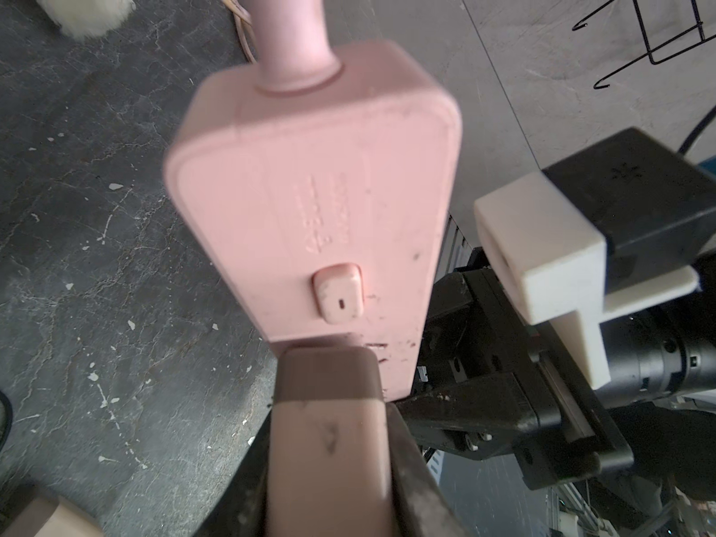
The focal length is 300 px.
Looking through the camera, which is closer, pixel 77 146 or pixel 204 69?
pixel 77 146

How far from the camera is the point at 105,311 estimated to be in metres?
0.20

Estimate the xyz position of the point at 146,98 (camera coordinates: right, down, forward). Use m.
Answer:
(-0.188, -0.141, 0.245)

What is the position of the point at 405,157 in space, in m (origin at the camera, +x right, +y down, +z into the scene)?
(0.007, -0.017, 0.049)

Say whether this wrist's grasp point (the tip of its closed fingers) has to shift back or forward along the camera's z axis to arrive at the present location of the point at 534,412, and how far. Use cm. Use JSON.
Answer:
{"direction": "forward", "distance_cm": 2.5}

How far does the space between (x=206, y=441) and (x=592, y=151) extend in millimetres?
281

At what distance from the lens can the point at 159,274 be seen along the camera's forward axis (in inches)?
8.96

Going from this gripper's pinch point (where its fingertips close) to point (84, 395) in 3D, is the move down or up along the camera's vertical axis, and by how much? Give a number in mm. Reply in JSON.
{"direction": "down", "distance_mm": 31}

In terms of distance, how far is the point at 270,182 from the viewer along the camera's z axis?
47 mm

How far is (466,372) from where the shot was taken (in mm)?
168

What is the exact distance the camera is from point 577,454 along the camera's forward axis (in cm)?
12.4

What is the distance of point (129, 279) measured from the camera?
8.34 inches

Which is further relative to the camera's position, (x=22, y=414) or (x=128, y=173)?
(x=128, y=173)

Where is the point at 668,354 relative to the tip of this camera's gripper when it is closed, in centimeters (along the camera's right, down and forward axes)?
(14.8, -1.0, 5.4)

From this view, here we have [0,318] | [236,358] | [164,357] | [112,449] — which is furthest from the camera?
[236,358]

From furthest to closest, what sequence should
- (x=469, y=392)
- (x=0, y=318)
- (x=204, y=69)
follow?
(x=204, y=69) > (x=0, y=318) > (x=469, y=392)

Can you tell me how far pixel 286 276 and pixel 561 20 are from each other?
0.53 m

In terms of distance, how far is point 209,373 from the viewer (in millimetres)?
242

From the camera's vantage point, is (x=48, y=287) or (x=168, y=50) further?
(x=168, y=50)

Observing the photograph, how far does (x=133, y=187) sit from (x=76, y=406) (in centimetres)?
15.1

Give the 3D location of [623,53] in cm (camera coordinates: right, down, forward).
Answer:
(33.8, -25.9, 40.6)

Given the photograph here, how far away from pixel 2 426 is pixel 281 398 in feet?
0.68

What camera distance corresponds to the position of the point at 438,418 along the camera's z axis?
0.13 m

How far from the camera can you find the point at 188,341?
9.21 inches

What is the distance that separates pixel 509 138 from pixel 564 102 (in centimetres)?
8.0

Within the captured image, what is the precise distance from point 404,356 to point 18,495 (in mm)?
231

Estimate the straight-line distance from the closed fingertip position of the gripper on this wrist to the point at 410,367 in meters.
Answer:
0.03
